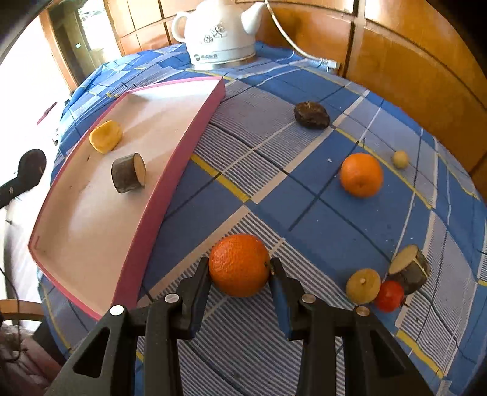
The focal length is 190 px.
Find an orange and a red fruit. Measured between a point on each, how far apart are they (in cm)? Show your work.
Orange: at (239, 259), depth ≈ 9.6 cm
Red fruit: at (389, 298), depth ≈ 9.1 cm
Gap across the image ≈ 11.4 cm
Depth gap = 9.6 - 9.1 = 0.5 cm
Straight-line distance = √(gap across the image² + depth gap²) = √(11.4² + 0.5²) = 11.4 cm
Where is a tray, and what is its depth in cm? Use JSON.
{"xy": [93, 235], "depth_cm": 14.2}
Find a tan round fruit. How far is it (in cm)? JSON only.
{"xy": [362, 289], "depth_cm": 9.7}
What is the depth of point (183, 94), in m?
0.23
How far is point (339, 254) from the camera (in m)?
0.13
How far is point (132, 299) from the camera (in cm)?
10.8
